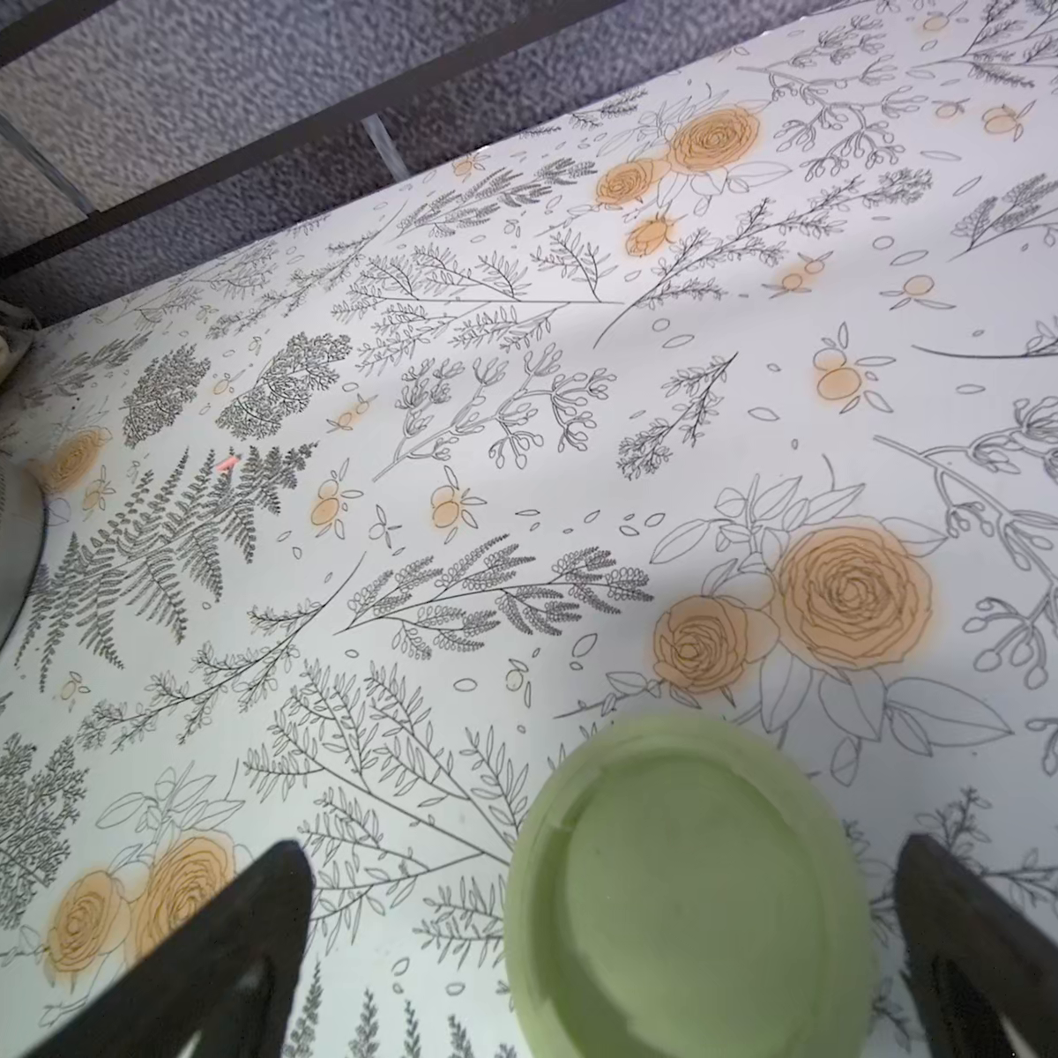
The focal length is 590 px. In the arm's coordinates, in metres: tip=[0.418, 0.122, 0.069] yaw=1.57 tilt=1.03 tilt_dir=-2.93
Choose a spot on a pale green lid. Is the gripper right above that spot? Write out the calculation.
Pale green lid: at (689, 901)
Spot straight below the gripper: (670, 883)
Offset right in the picture ~ 0.004 m
Offset up in the picture ~ -0.003 m
Picture right, in the arm's axes = (cos(yaw), sin(yaw)) = (cos(1.57), sin(1.57)) = (0.001, 1.000)
Picture up, in the arm's axes = (-sin(yaw), cos(yaw)) = (-1.000, 0.001)
Move = offset right * picture right + offset up * picture up = 0.004 * (0.001, 1.000) + (-0.003) * (-1.000, 0.001) = (0.003, 0.004) m
Goal = tip + move = (0.418, 0.122) + (0.003, 0.004) = (0.421, 0.126) m
Distance to move = sqrt(0.003**2 + 0.004**2) = 0.005 m
Lined up (within 0.02 m)? 0.005 < 0.02, so yes
